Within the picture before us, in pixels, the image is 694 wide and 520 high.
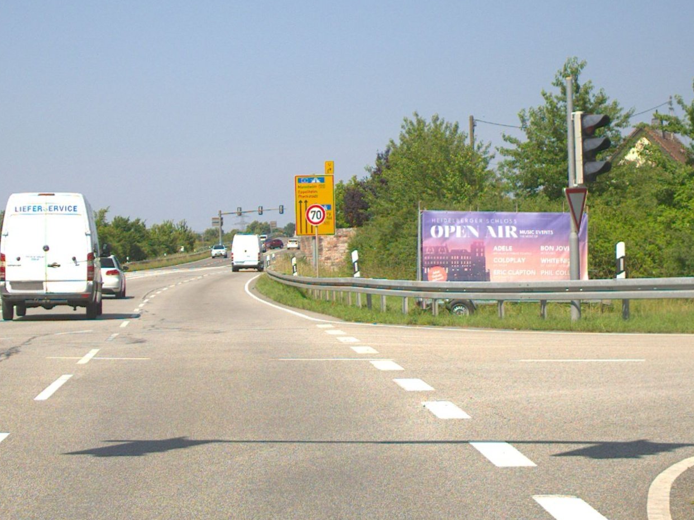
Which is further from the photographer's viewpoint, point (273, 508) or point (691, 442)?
point (691, 442)

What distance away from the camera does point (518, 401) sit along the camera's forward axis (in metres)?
16.9

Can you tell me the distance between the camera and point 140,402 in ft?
56.4

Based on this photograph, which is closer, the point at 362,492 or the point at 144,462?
the point at 362,492

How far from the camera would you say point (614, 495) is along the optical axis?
10791 mm

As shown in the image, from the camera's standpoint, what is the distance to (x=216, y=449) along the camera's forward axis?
13.3m

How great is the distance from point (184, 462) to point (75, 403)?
478 centimetres

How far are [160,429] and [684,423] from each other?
4076 millimetres

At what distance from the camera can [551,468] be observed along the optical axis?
39.6 feet

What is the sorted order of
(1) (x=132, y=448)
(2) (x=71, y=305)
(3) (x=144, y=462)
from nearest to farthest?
(3) (x=144, y=462)
(1) (x=132, y=448)
(2) (x=71, y=305)

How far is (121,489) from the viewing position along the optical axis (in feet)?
37.0

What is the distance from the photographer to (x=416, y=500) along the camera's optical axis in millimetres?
10743

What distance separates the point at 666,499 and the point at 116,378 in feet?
34.4

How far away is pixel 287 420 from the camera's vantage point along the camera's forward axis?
50.0 feet

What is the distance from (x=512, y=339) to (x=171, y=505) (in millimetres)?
16160

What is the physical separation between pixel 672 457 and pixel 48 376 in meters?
9.43

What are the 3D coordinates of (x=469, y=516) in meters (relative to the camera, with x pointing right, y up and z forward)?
(0.64, -1.34, 10.08)

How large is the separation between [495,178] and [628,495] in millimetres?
54775

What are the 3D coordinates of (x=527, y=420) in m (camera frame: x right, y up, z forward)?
(1.42, -1.26, 15.13)

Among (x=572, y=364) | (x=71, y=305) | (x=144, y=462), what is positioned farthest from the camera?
(x=71, y=305)

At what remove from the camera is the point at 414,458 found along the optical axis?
12.6 m

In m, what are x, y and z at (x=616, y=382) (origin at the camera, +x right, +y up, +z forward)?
(2.64, -1.19, 18.83)

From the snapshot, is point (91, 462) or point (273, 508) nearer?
point (273, 508)
